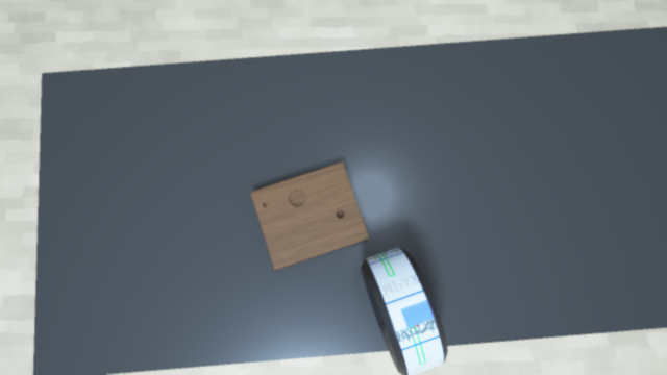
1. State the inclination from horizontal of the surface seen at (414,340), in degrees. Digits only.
21
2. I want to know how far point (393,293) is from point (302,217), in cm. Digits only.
11
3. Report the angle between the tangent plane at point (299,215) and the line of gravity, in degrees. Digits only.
90
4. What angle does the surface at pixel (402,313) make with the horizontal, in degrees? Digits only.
5
